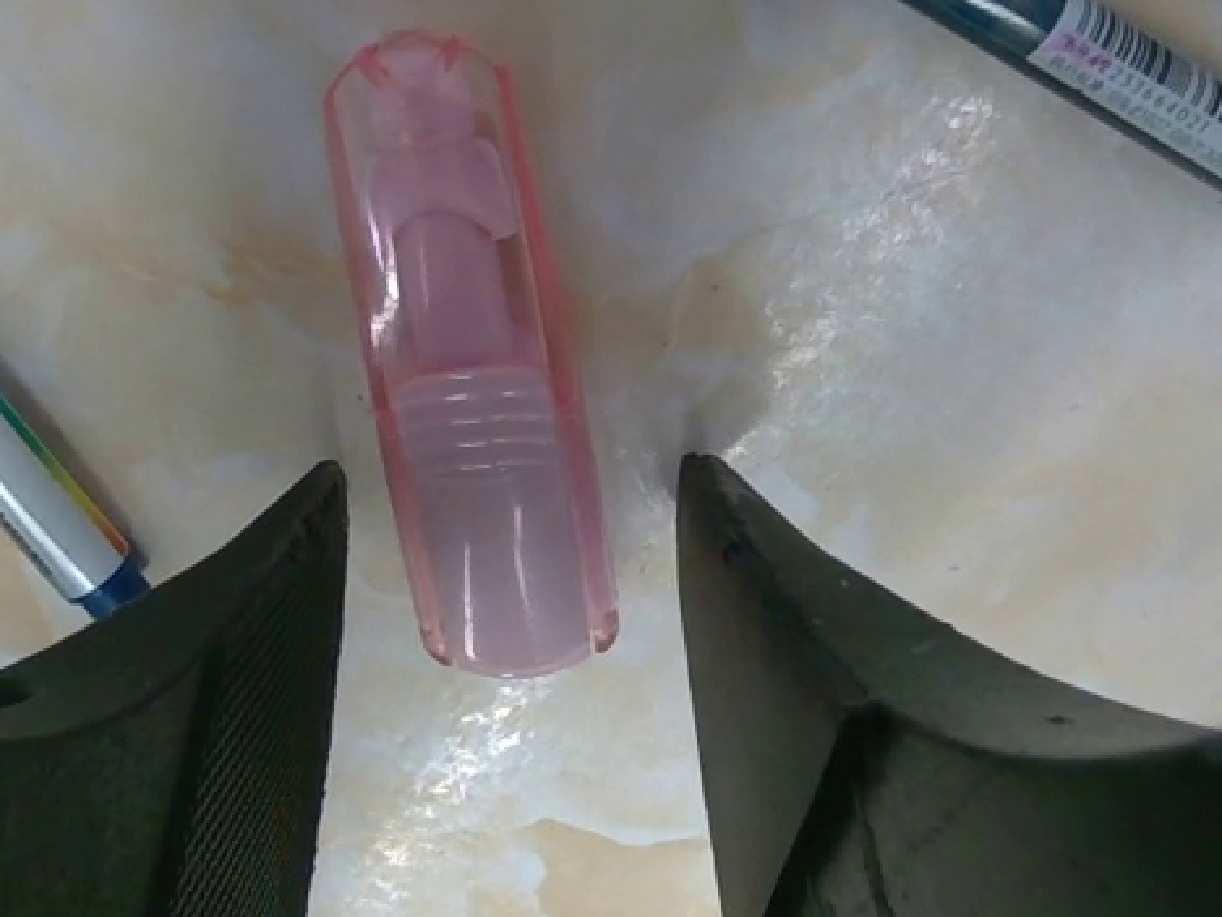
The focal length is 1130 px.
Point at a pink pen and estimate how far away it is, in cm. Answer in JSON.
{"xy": [450, 265], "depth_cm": 12.6}
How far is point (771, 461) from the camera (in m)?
0.150
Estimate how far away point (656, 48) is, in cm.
12.4
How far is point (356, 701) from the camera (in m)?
0.174
